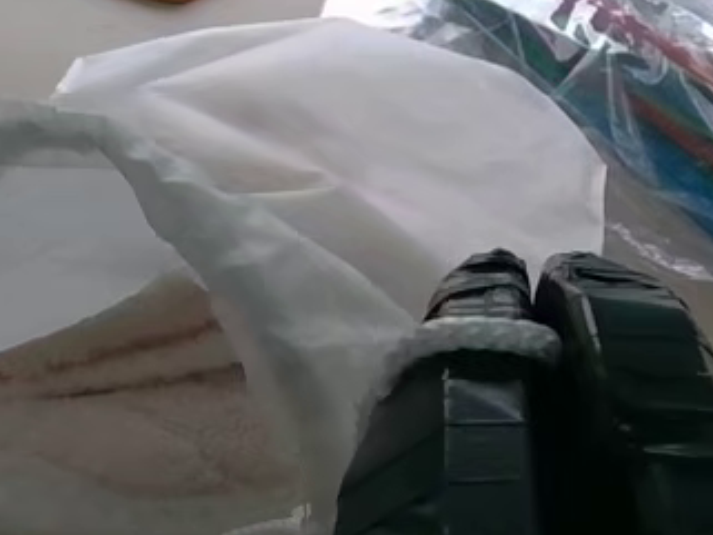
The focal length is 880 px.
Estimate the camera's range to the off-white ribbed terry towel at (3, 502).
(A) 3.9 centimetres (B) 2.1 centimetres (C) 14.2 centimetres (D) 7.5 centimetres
(C)

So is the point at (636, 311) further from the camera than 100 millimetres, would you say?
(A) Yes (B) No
(B)

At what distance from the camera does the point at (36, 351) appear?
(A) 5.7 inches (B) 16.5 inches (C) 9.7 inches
(A)

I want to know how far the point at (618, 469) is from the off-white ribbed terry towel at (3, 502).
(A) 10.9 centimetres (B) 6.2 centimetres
(A)

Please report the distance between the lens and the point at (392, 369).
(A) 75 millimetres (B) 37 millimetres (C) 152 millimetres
(A)

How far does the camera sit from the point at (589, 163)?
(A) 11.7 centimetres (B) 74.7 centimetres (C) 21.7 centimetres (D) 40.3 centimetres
(C)

